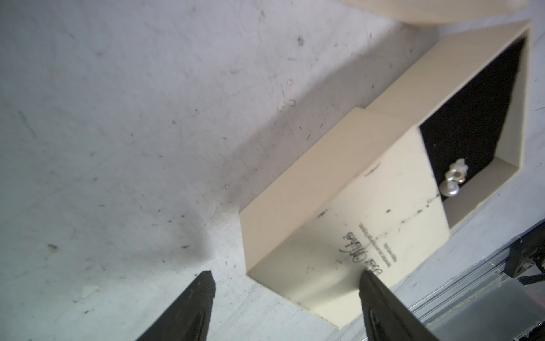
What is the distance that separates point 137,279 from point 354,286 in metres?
0.108

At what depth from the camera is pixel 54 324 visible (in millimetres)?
93

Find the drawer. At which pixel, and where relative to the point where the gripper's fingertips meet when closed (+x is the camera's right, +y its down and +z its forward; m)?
(437, 82), offset (0.062, -0.082, -0.021)

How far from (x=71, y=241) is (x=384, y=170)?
128mm

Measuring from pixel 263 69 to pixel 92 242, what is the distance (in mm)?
100

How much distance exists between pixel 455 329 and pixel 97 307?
454 mm

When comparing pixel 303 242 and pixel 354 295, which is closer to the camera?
pixel 303 242

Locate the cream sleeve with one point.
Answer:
(309, 182)

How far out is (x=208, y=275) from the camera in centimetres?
9.0

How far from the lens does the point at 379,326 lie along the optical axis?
7.7cm

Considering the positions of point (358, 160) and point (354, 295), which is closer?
point (358, 160)

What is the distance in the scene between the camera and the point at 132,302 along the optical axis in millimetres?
101

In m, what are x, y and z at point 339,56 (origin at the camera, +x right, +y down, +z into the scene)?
(0.025, -0.045, 0.080)

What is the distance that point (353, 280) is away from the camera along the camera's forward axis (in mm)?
91

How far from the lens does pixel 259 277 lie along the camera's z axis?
2.88 inches

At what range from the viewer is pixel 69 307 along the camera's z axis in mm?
92

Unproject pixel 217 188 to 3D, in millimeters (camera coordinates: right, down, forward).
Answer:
(-28, 8, 89)

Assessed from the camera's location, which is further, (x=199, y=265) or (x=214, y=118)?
(x=199, y=265)

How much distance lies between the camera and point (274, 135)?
0.086 metres
